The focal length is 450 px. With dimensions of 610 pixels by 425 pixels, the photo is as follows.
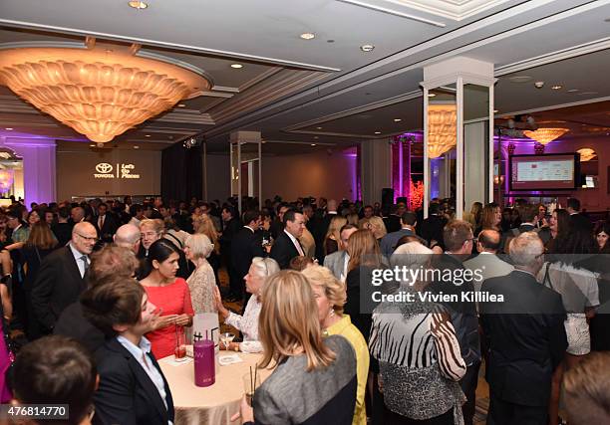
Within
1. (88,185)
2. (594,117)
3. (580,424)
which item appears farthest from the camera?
(88,185)

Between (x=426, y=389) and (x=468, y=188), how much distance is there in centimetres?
381

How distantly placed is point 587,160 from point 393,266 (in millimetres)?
14617

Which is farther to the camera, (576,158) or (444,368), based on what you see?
(576,158)

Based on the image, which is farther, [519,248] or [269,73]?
[269,73]

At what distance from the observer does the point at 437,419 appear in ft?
7.23

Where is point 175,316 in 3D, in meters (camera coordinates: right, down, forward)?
(-0.77, 0.62, 2.70)

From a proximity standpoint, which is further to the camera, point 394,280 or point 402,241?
point 402,241

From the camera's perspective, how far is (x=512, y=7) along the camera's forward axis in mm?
3945

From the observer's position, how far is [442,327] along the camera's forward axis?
2.08 meters

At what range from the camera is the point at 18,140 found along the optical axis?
13.2 m

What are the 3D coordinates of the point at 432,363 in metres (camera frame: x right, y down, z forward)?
(0.60, 0.71, 2.13)

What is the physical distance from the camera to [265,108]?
28.3ft

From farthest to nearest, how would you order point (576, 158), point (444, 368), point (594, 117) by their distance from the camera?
point (576, 158)
point (594, 117)
point (444, 368)

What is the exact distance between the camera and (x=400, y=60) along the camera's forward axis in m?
5.38

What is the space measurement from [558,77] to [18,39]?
22.8 feet

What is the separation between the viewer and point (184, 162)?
15148 millimetres

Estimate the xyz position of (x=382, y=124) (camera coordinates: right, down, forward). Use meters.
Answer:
(1.85, -2.11, 10.86)

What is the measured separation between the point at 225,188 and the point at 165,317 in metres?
17.0

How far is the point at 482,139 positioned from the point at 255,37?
295 cm

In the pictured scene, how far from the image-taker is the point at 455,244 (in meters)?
3.40

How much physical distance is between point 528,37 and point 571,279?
8.61 ft

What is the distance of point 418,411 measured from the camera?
217cm
